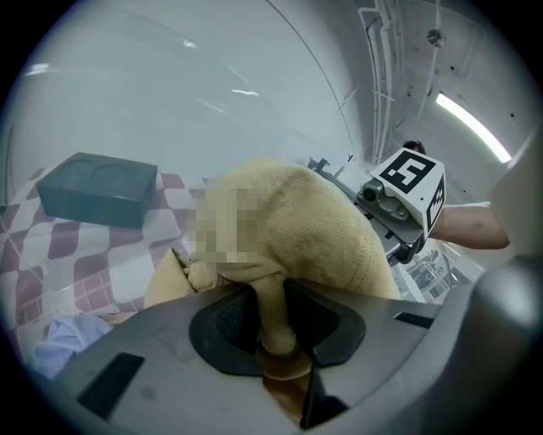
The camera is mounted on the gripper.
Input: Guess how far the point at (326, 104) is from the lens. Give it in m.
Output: Estimated at 1.419 m.
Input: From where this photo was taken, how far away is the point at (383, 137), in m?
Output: Roughly 2.240 m.
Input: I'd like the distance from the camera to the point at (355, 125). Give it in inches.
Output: The depth is 85.8 in.
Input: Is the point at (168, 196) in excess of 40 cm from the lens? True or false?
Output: false
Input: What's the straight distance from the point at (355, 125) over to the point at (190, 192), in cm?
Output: approx 337.3 cm
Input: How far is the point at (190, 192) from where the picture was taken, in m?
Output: It's about 0.345 m away.
